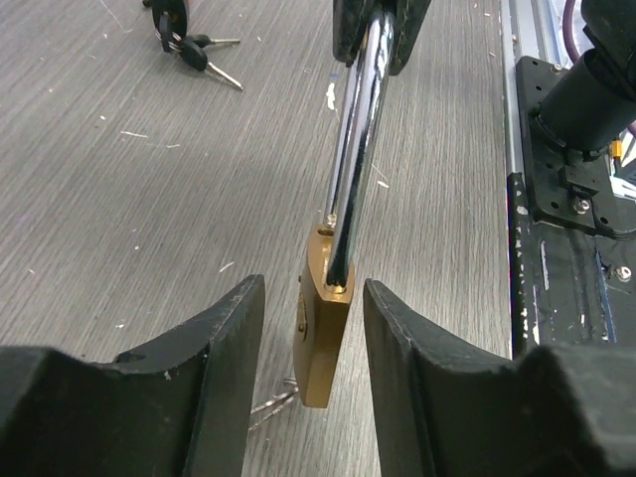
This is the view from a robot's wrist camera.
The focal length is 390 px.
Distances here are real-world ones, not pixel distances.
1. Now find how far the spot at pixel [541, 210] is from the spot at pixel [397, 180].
4.2 in
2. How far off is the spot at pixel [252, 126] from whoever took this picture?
11.0 in
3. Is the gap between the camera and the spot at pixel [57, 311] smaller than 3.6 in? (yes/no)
no
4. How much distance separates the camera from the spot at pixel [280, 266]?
9.0 in
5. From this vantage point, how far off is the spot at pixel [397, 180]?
11.0 in
